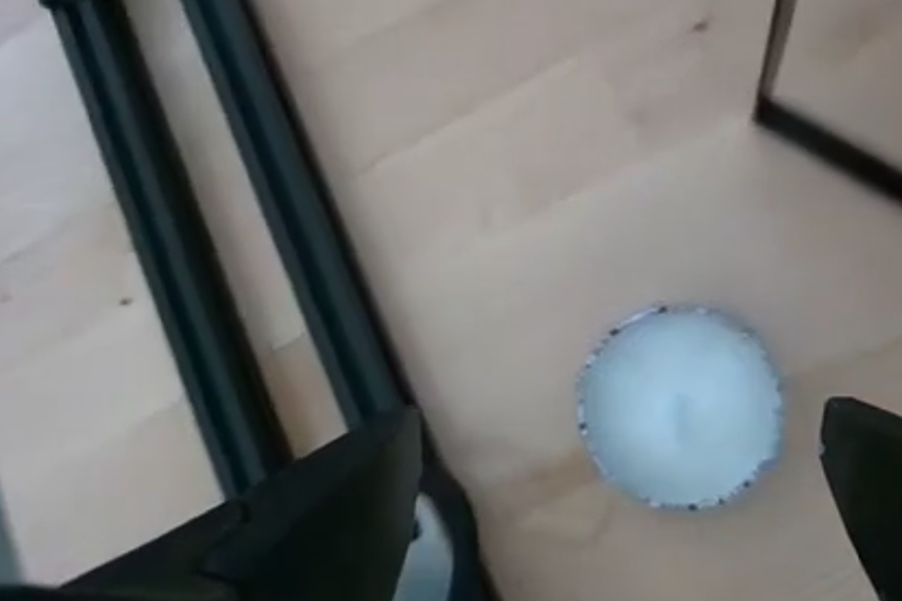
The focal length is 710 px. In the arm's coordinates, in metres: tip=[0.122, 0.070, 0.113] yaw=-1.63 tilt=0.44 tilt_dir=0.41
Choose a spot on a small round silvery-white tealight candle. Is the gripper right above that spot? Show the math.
Small round silvery-white tealight candle: pixel (676, 406)
Going straight down, the gripper lands at: (657, 381)
Error right in the picture ≈ 0.005 m
Error up in the picture ≈ -0.007 m
Picture right, in the arm's axes = (cos(yaw), sin(yaw)) = (cos(-1.63), sin(-1.63)) = (-0.059, -0.998)
Picture up, in the arm's axes = (-sin(yaw), cos(yaw)) = (0.998, -0.059)
Move = error right · picture right + error up · picture up = 0.005 · (-0.059, -0.998) + (-0.007) · (0.998, -0.059) = (-0.007, -0.005) m
Target = tip + move = (0.122, 0.070) + (-0.007, -0.005) = (0.115, 0.065) m
Length of the move = √((-0.007)² + (-0.005)²) = 0.009 m
Lined up (within 0.02 m)? 0.009 < 0.02, so yes
